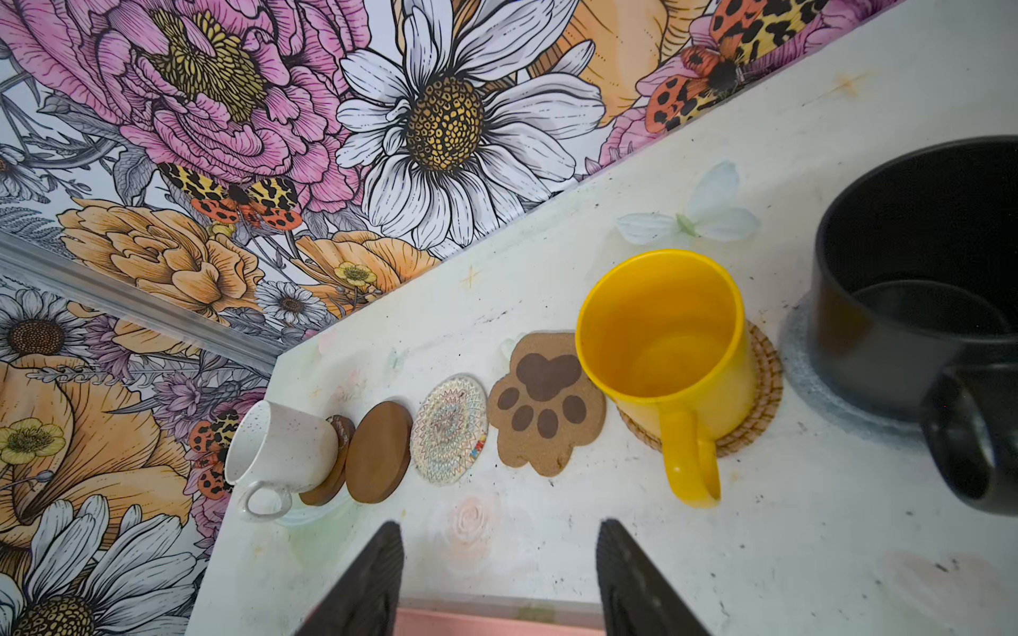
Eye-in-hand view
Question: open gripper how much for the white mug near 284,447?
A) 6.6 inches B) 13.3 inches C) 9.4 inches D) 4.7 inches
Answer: D)

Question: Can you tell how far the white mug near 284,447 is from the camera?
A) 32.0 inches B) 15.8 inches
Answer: B)

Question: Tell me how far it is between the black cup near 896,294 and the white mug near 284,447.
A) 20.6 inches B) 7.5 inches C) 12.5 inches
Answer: A)

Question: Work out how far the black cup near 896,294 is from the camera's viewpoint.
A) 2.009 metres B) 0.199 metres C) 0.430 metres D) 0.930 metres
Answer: B)

